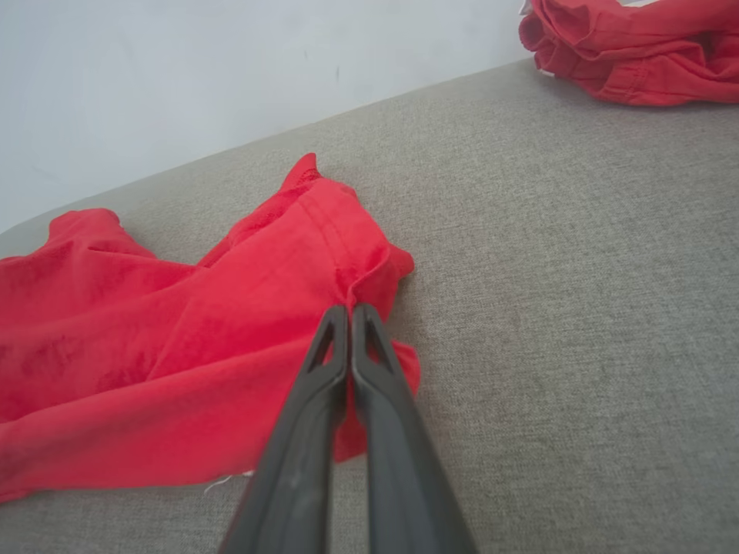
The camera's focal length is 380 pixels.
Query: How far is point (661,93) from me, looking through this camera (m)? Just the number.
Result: 0.209
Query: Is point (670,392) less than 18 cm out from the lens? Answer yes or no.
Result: yes
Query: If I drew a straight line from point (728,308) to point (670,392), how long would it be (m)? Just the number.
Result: 0.042
